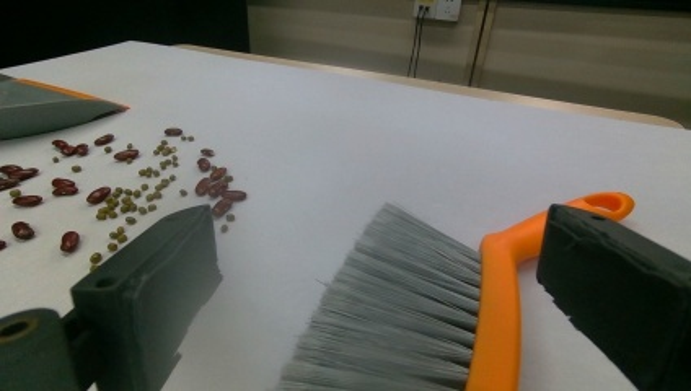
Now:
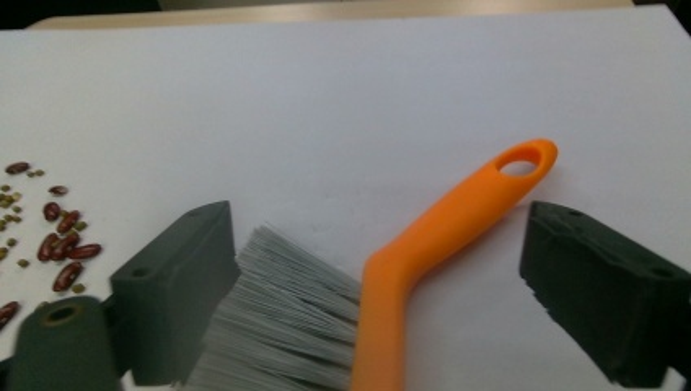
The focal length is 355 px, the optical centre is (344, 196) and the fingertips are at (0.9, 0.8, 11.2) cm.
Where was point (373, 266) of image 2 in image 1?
[489, 241]
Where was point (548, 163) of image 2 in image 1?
[628, 208]
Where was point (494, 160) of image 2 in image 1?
[583, 197]
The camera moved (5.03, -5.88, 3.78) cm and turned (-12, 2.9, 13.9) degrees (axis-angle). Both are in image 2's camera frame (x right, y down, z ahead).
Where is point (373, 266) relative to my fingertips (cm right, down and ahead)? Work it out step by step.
Match in image 1: (489, 241)
Lens distortion: small
Corrected for the turn = (489, 241) rotated by (12, -2.9, -13.9) degrees = (467, 133)
Parallax in y = 133 − 266 = -133 px
Pixels from centre = 133 − 196 = -63 px
Depth = (focal length × move down − pixels from centre × move ahead) / parallax = (355 × (-5.88) − (-63) × 3.78) / (-133) = (-2087.4 − (-238.14)) / (-133) = -1849.26 / (-133) = 13.9 cm
Right of the camera = (x − centre x) × depth / focal length = (373 − 344) × 13.9 / 355 = 1.1 cm
Down from the camera = (y − centre y) × depth / focal length = (266 − 196) × 13.9 / 355 = 2.7 cm
Offset = (right, down, depth) − fingertips = (1.1, 2.7, 13.9) − (0.9, 0.8, 11.2) = (0.2, 1.9, 2.7) cm
Would closing now pinch that exact spot? no
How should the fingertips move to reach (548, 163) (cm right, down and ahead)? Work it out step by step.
Match in image 1: (628, 208)
Lens distortion: small
Corrected for the turn = (628, 208) rotated by (12, -2.9, -13.9) degrees = (595, 68)
Parallax in y = 68 − 163 = -95 px
Pixels from centre = 68 − 196 = -128 px
Depth = (focal length × move down − pixels from centre × move ahead) / parallax = (355 × (-5.88) − (-128) × 3.78) / (-95) = (-2087.4 − (-483.84)) / (-95) = -1603.56 / (-95) = 16.9 cm
Right of the camera = (x − centre x) × depth / focal length = (548 − 344) × 16.9 / 355 = 9.7 cm
Down from the camera = (y − centre y) × depth / focal length = (163 − 196) × 16.9 / 355 = -1.6 cm
Offset = (right, down, depth) − fingertips = (9.7, -1.6, 16.9) − (0.9, 0.8, 11.2) = (8.8, -2.4, 5.7) cm
Would closing now pinch that exact spot? no
